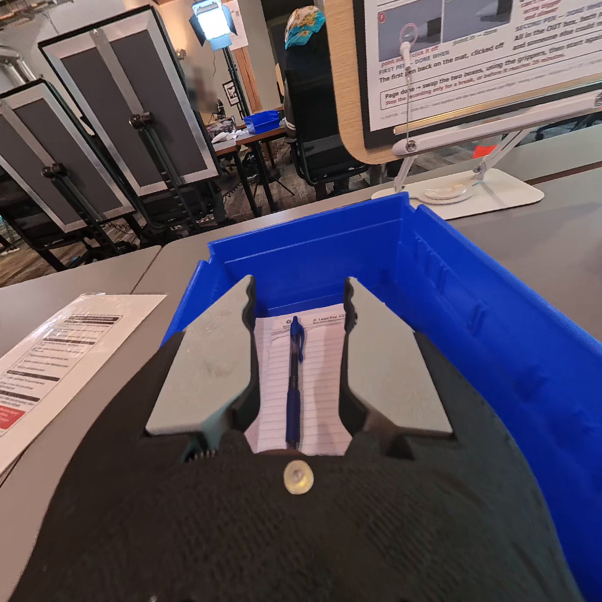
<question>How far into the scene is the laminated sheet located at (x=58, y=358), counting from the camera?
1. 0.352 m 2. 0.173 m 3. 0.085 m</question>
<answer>1. 0.352 m</answer>
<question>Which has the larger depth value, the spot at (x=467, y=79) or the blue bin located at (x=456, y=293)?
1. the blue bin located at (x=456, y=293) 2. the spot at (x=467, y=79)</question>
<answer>2. the spot at (x=467, y=79)</answer>
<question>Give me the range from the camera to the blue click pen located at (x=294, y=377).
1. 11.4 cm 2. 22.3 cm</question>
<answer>2. 22.3 cm</answer>
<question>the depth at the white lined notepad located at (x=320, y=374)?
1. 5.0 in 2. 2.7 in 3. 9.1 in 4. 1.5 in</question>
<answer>3. 9.1 in</answer>
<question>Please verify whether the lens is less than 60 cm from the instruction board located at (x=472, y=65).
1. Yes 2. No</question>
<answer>1. Yes</answer>
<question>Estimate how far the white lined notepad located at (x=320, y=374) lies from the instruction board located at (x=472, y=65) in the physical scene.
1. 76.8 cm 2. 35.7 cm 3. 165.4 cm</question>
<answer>2. 35.7 cm</answer>
